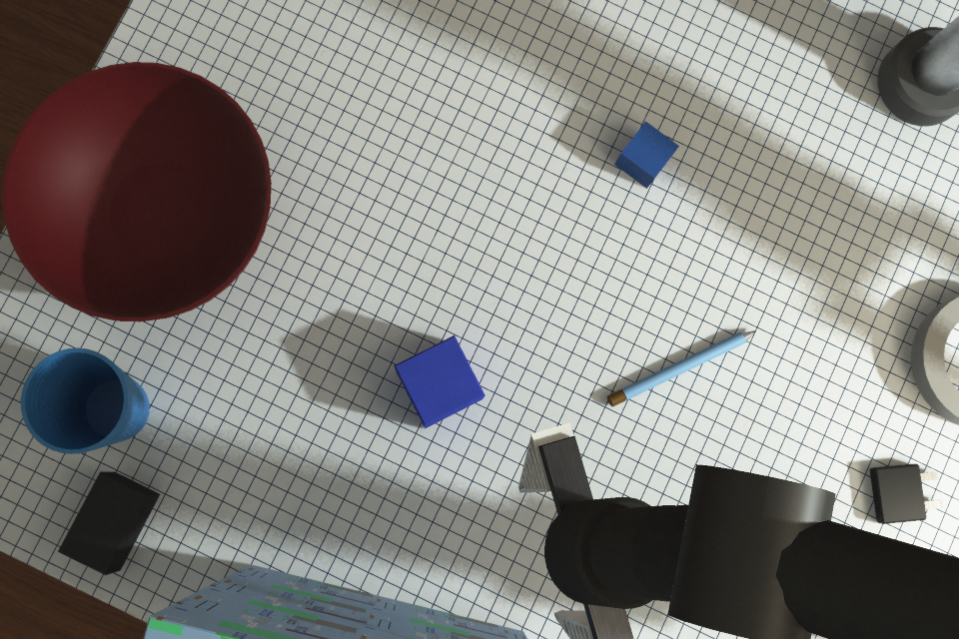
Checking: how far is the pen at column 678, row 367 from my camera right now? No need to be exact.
That's 90 cm.
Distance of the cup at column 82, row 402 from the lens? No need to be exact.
It's roughly 88 cm from the lens.
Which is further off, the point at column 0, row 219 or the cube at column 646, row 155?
The point at column 0, row 219, it's more distant.
